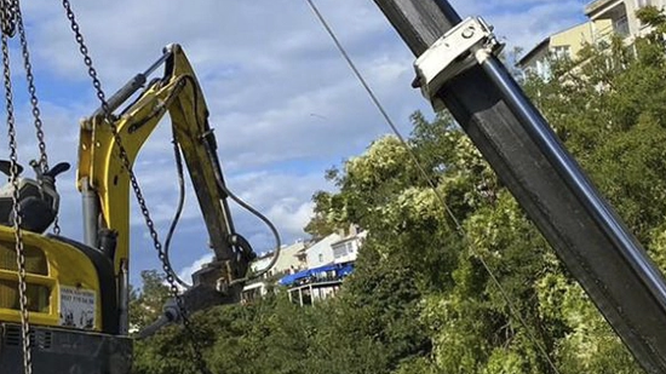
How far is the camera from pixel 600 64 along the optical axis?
24855mm

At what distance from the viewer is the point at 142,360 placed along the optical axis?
114 ft

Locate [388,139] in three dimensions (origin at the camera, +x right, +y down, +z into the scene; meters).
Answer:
(1.00, -0.86, 20.80)

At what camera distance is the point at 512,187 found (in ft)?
13.9

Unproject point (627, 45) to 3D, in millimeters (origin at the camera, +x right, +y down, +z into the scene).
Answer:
(6720, -3226, 26143)

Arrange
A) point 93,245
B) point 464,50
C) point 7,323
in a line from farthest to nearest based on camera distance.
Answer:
1. point 93,245
2. point 7,323
3. point 464,50

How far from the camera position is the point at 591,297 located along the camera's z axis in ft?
13.8

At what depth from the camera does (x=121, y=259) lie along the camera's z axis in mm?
8089

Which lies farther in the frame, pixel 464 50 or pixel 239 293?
pixel 239 293

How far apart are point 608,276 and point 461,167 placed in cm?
1620

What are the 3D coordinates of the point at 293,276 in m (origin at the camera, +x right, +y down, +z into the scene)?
(-2.61, 5.94, 75.35)

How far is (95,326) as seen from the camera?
277 inches

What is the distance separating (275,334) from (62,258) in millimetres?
24903

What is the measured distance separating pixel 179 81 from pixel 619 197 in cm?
1129

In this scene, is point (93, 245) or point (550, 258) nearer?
point (93, 245)

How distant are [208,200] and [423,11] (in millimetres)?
5789

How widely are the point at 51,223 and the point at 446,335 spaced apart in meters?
12.9

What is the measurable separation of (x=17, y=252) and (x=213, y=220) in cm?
354

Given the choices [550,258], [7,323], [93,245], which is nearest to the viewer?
[7,323]

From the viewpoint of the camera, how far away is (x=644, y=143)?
1892 cm

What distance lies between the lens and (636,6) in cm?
5293

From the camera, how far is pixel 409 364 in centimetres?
2255

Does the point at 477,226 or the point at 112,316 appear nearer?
the point at 112,316
